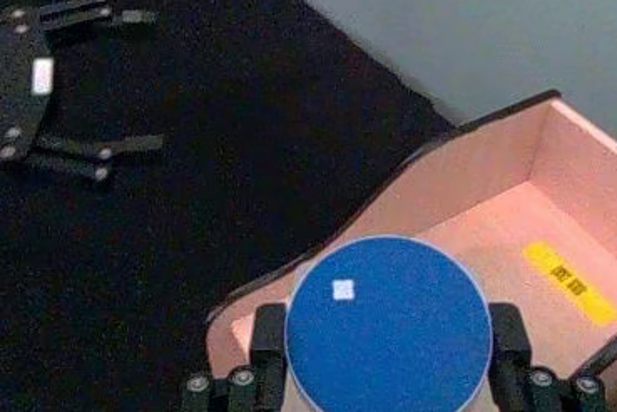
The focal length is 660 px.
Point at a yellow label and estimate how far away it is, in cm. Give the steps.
Position in the image: (540, 253)
Edges: (531, 244), (611, 321)
Size in the image = sqrt((611 - 531)^2 + (321 - 244)^2) = 111 px
Actual size: about 4.9 cm
Depth = focal length * actual size / size in the image = 660 * 4.9 / 111 = 29.1 cm
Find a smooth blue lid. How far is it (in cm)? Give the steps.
Position in the image: (388, 320)
Edges: (286, 336), (490, 336)
Size in the image = 490 - 286 = 204 px
Actual size: about 4.5 cm
Depth = focal length * actual size / size in the image = 660 * 4.5 / 204 = 14.6 cm
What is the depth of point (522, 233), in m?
0.322
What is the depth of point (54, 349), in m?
0.357
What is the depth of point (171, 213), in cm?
43.8
